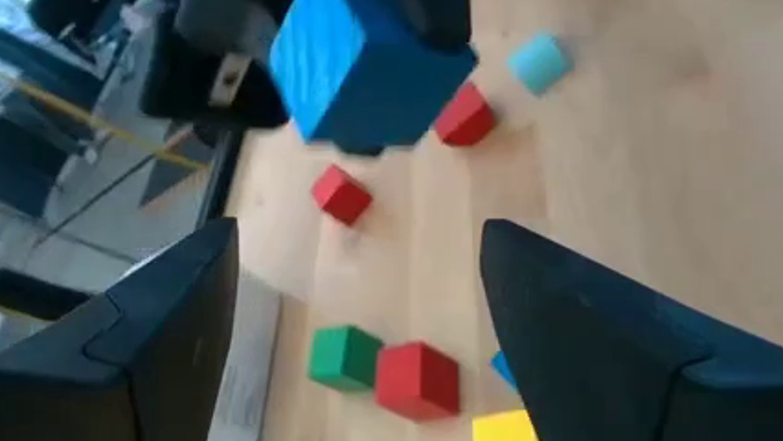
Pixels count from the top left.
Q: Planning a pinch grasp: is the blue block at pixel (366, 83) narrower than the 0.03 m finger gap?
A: nope
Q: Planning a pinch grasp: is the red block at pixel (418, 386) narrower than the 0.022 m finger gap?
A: nope
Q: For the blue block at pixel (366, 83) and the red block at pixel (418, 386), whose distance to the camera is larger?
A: the red block
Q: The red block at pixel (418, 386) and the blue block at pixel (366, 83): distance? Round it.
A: approximately 0.21 m
